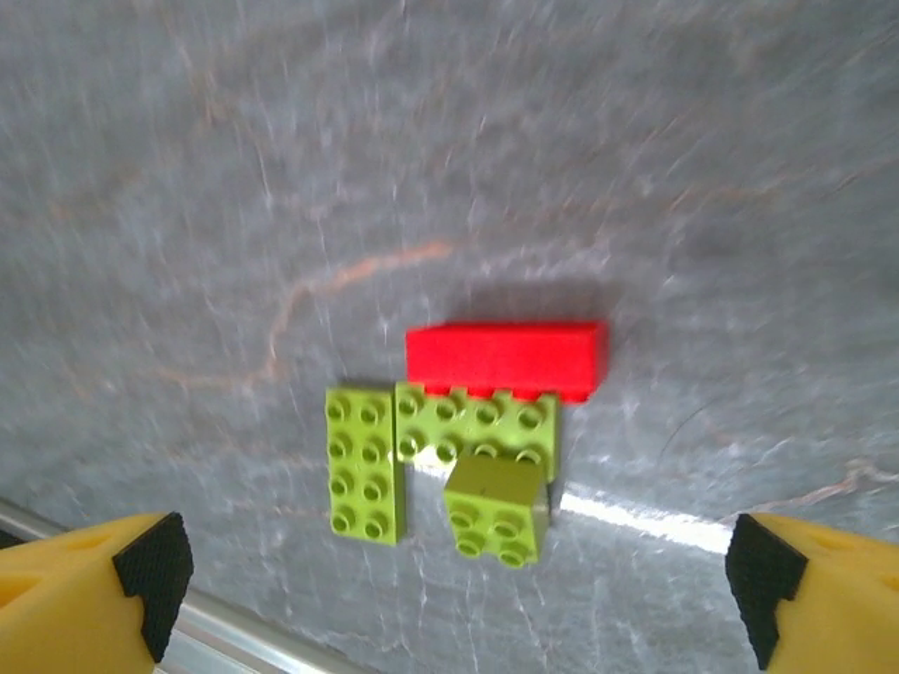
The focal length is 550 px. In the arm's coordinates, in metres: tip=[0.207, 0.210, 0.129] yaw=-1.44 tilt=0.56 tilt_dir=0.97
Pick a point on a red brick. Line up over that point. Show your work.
Red brick: at (506, 360)
Going straight down, the gripper lands at: (592, 403)
Error right in the image ≈ -0.021 m
Error up in the image ≈ 0.019 m
Image right, in the arm's axes = (cos(yaw), sin(yaw)) = (cos(-1.44), sin(-1.44)) = (0.130, -0.991)
Image up, in the arm's axes = (-sin(yaw), cos(yaw)) = (0.991, 0.130)
Move = error right × image right + error up × image up = -0.021 × (0.130, -0.991) + 0.019 × (0.991, 0.130) = (0.016, 0.023) m
New position = tip + move = (0.207, 0.210) + (0.016, 0.023) = (0.223, 0.233) m
Distance to move = √(0.016² + 0.023²) = 0.028 m
Lined up to begin with (within 0.02 m)? 0.028 ≥ 0.02, so no
